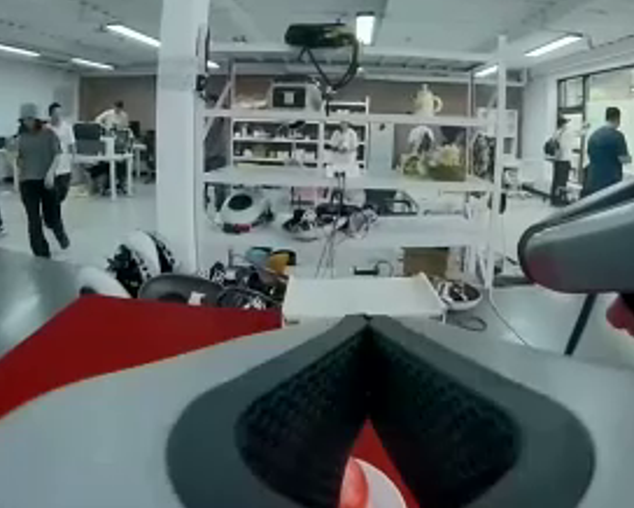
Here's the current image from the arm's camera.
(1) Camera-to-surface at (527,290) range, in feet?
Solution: That's 7.6 feet.
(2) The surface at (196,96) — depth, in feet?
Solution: I'd say 6.7 feet.
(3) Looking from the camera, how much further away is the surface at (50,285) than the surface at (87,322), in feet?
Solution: Roughly 5.1 feet farther from the camera.
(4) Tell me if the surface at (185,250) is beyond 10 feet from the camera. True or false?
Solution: False
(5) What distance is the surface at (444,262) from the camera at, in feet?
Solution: The camera is 8.4 feet from the surface at (444,262).
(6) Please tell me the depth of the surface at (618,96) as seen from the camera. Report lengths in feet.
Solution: About 13.0 feet from the camera.
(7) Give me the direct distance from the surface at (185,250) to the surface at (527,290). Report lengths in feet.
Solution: Estimated: 7.8 feet.
